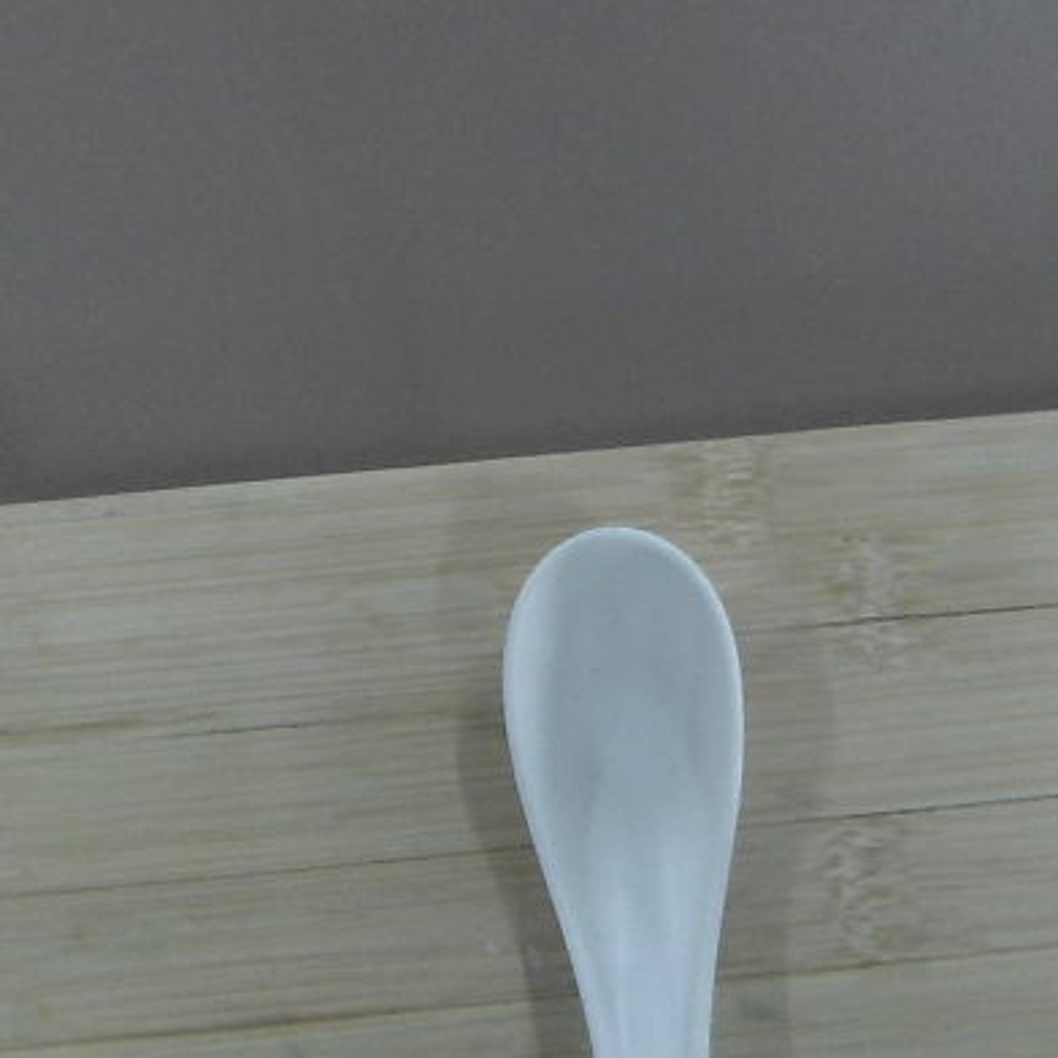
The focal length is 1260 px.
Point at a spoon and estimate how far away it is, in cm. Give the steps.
Location: (621, 664)
Endpoints: (520, 792), (740, 792)
Apparent span = 740 - 520 = 220 px
Real span: about 3.3 cm
Distance from the camera = focal length * real span / apparent span = 1260 * 3.3 / 220 = 18.9 cm
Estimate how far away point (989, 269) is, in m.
0.24
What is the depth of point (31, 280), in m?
0.24
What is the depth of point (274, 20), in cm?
25.3
